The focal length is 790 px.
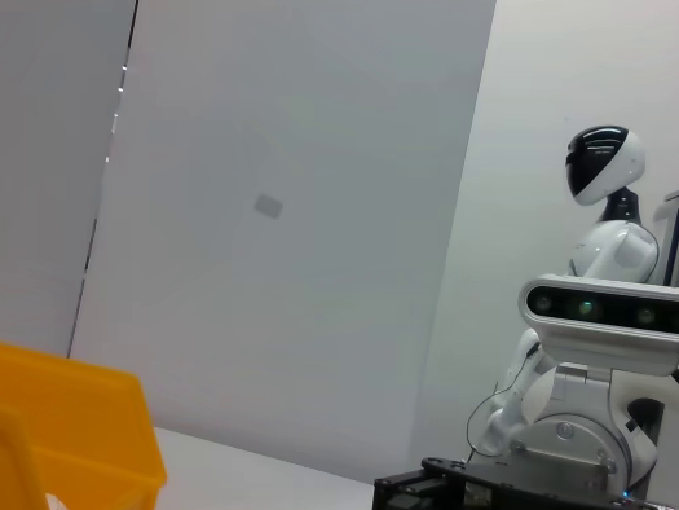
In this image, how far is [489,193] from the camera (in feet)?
8.868

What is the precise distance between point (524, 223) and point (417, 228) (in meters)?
1.892

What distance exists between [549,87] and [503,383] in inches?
41.42

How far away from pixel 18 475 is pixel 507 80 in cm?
250.0

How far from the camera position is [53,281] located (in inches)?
33.91

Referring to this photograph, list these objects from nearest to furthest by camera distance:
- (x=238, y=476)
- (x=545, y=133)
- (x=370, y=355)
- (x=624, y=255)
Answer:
(x=238, y=476) → (x=370, y=355) → (x=624, y=255) → (x=545, y=133)

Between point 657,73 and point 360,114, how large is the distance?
2049 mm

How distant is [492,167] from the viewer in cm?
269.9

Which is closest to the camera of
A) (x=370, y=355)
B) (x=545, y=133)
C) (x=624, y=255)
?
(x=370, y=355)

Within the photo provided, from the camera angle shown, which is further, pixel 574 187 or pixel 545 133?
pixel 545 133

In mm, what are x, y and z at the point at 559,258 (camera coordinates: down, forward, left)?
(10, 2657, -727)

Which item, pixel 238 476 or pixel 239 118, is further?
pixel 239 118

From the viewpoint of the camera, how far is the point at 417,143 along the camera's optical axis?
0.862m

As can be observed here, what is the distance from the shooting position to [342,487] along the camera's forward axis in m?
0.798

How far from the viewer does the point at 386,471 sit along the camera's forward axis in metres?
0.864

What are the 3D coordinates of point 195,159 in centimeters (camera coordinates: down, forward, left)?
(-11.0, 90.0, 16.5)

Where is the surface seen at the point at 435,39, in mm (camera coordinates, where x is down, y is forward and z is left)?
(-234, 859, -103)

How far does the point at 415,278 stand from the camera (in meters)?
0.862

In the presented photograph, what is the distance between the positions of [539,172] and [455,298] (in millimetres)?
505

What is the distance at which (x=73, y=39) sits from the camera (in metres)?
0.806

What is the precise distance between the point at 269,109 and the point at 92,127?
200mm

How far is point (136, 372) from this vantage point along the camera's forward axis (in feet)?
2.992
